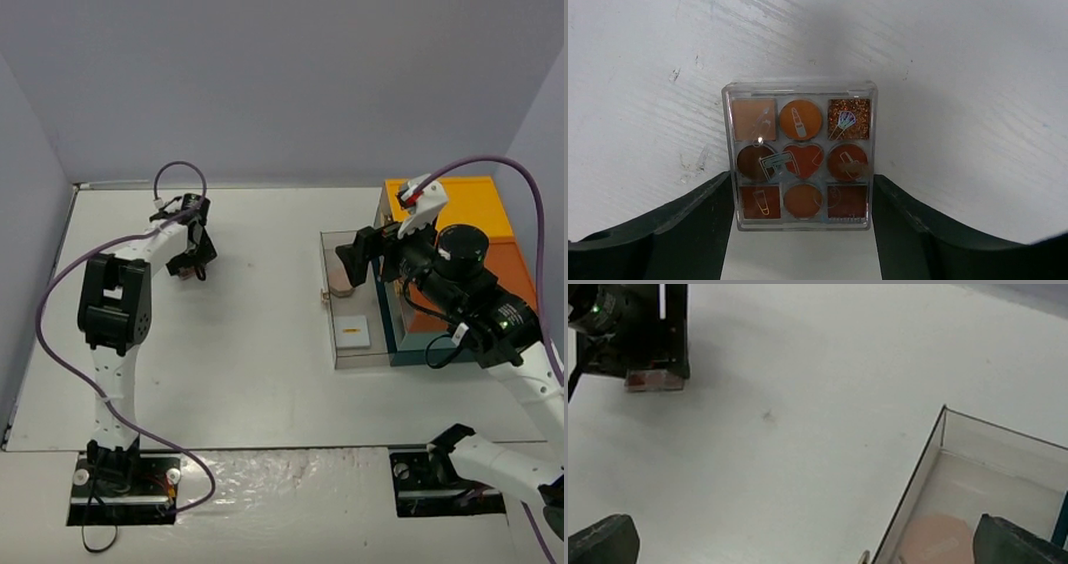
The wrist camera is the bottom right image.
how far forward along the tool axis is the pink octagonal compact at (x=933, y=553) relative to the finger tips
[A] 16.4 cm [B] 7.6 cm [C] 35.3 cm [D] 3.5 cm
A
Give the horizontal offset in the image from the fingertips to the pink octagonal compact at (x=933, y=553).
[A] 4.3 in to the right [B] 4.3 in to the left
A
